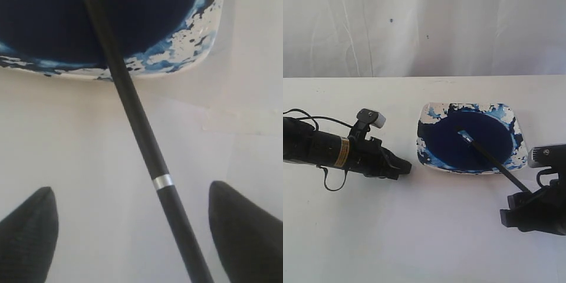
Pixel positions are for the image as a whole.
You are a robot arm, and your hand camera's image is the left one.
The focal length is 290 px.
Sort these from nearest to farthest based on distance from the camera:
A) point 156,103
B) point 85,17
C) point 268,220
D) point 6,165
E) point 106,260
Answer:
point 268,220
point 106,260
point 6,165
point 156,103
point 85,17

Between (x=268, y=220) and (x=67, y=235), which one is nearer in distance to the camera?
(x=268, y=220)

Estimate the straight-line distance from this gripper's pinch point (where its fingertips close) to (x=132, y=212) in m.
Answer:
0.06

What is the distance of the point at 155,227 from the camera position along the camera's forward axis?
17.6cm

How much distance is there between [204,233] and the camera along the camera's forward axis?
17.5 centimetres

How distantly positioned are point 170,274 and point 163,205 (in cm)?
4.9

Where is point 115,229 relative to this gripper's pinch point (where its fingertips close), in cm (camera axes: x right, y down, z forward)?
(-1.1, 2.4, 5.4)

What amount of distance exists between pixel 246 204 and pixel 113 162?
0.11m

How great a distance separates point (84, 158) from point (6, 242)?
0.11m

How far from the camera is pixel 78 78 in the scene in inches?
7.71

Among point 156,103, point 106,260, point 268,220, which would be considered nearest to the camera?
point 268,220

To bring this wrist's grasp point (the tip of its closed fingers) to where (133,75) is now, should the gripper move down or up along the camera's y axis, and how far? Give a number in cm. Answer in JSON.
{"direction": "up", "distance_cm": 7.3}

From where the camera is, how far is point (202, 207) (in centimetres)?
18.1

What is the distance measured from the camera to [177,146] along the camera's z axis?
197mm

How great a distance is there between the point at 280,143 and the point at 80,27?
0.17 metres

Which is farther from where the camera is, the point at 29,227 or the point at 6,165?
the point at 6,165

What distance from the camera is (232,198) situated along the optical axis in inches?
3.95

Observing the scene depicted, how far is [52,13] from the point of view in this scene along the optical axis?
0.759 feet

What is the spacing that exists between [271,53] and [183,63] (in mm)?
82

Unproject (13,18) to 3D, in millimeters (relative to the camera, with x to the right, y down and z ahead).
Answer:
(-104, -100, 230)

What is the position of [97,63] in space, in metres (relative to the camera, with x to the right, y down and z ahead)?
(-0.033, -0.058, 0.212)

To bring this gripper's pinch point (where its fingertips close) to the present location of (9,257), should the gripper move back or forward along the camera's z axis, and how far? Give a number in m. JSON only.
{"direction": "back", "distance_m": 0.043}

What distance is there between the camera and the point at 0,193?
182mm

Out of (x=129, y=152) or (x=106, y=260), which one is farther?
(x=129, y=152)

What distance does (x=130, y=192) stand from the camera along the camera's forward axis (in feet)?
0.60

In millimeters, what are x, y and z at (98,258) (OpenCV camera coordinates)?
(-25, 67, 169)
